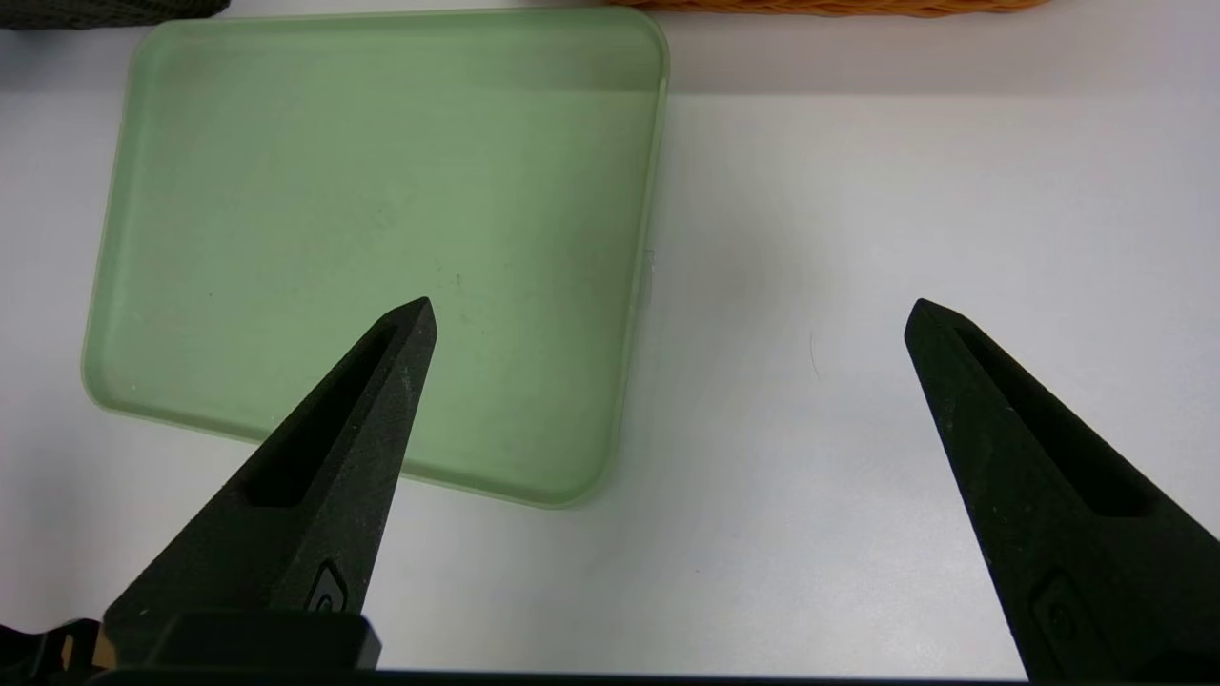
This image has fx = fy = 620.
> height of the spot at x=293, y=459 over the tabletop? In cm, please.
24.7 cm
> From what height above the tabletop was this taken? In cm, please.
31.4 cm
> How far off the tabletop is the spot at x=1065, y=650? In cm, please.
22.6 cm
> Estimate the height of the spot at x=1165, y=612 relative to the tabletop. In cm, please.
23.9 cm
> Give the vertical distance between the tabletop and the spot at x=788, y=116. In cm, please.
0.0 cm
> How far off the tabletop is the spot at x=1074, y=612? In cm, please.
22.8 cm
